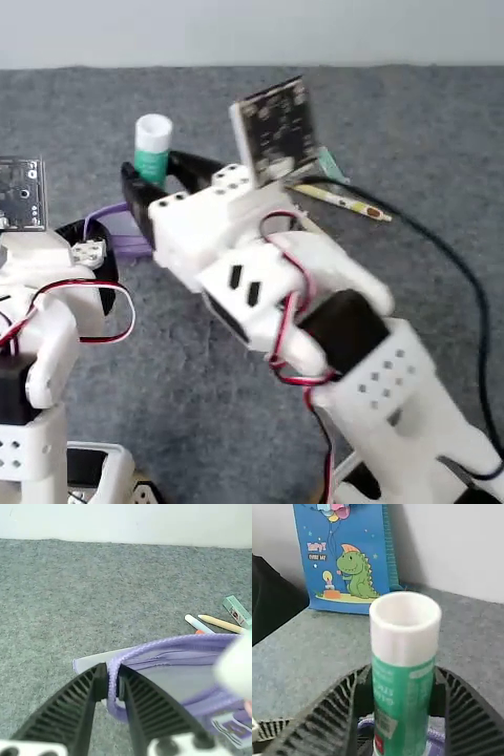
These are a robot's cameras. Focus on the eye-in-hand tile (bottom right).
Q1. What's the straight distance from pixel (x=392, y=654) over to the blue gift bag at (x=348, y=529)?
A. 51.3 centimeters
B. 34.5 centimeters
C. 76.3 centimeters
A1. A

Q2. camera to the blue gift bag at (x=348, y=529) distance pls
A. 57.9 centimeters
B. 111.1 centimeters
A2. A

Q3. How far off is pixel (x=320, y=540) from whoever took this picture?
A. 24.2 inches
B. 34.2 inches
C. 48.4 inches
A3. A

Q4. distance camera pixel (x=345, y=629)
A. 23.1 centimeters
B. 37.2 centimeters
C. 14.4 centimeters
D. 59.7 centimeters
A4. D

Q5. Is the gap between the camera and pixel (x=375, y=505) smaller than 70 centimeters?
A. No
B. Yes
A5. B

